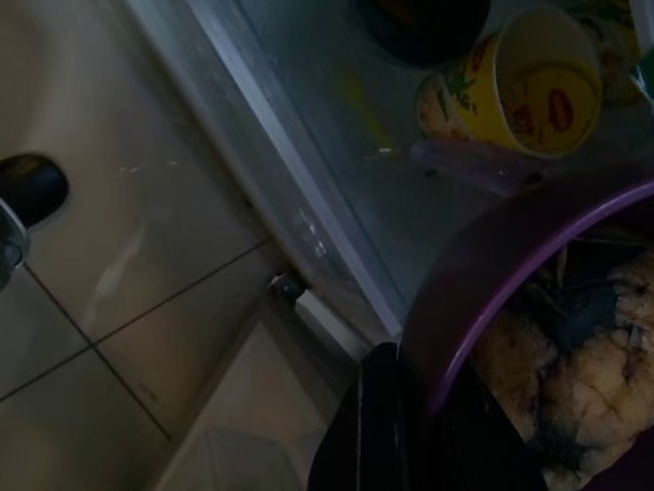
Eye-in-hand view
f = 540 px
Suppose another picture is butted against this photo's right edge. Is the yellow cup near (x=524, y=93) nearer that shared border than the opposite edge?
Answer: yes
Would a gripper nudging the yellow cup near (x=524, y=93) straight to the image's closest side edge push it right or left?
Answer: right
